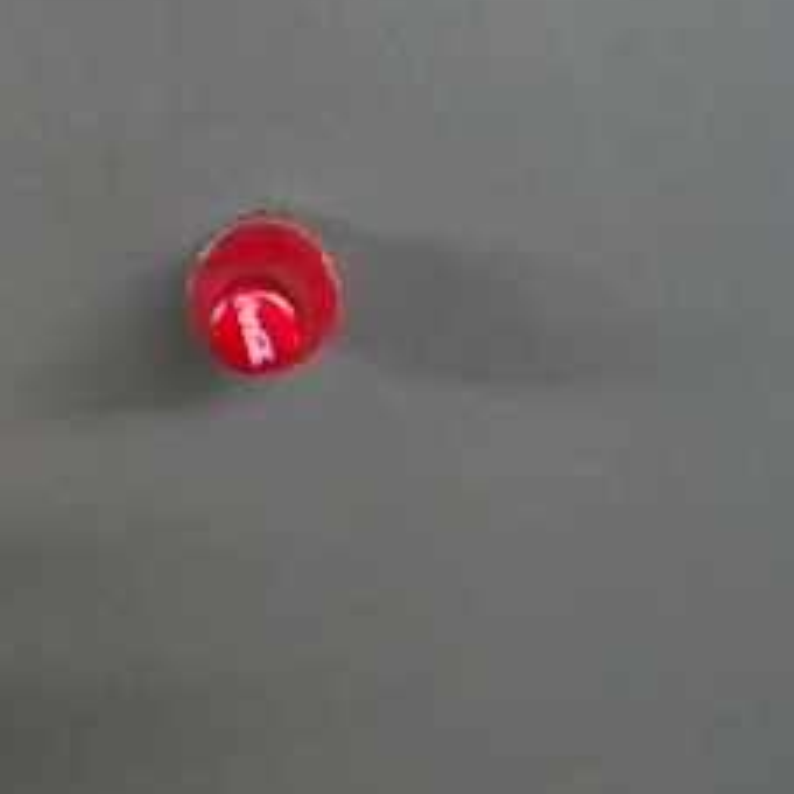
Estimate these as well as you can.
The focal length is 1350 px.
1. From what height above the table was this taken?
roughly 570 millimeters
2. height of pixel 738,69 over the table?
roughly 0 millimeters
